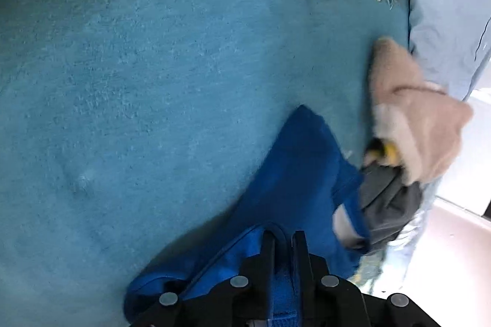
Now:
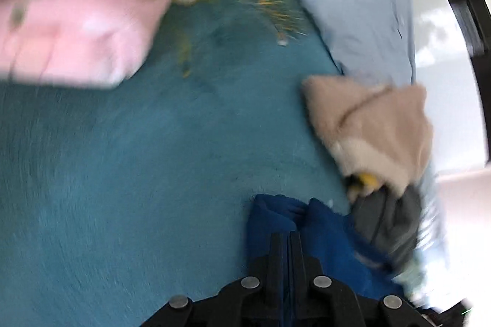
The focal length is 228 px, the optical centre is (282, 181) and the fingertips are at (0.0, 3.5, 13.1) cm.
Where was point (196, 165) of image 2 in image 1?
[266, 47]
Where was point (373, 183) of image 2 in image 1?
[392, 158]
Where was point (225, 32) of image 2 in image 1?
out of view
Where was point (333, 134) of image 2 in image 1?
[385, 94]
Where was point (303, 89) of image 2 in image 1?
[377, 44]
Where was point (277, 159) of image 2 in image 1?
[329, 86]
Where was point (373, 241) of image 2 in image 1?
[365, 210]
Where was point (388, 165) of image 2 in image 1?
[412, 151]
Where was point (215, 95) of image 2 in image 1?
[307, 2]
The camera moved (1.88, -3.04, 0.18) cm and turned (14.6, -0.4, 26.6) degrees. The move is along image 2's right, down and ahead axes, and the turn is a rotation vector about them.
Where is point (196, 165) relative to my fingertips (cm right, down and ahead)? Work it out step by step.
In image 1: (266, 47)
Lens distortion: too large to triangulate
Depth ≈ 15.5 cm
Right of the camera ≈ -6.2 cm
Down from the camera ≈ -1.1 cm
Offset = (right, down, depth) - fingertips = (-6.2, -1.1, 15.5) - (0.0, 3.5, 13.1) = (-6.2, -4.6, 2.4) cm
Would the fingertips close on that exact spot? no
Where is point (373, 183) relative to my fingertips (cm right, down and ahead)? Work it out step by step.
In image 1: (392, 158)
Lens distortion: too large to triangulate
Depth ≈ 29.7 cm
Right of the camera ≈ 12.6 cm
Down from the camera ≈ 0.3 cm
Offset = (right, down, depth) - fingertips = (12.6, 0.3, 29.7) - (0.0, 3.5, 13.1) = (12.6, -3.2, 16.6) cm
Would the fingertips close on that exact spot? no
